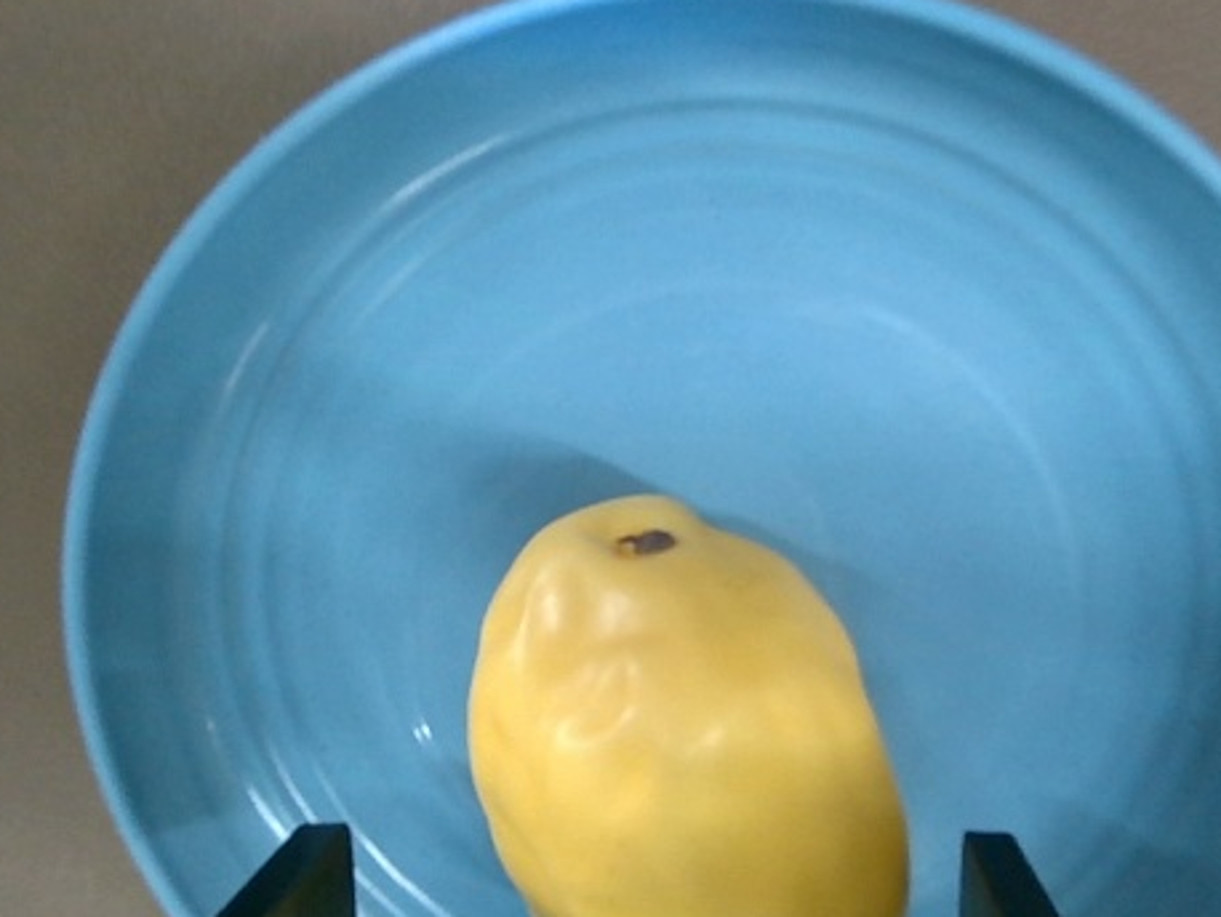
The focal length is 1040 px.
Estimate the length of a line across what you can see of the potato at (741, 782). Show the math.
True size ≈ 5.3 cm
Edges: (502, 863), (882, 736)
Apparent size = √((882 − 502)² + (863 − 736)²) = 401 px
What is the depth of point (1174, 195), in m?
0.139
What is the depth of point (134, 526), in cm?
15.5
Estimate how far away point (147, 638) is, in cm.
16.1
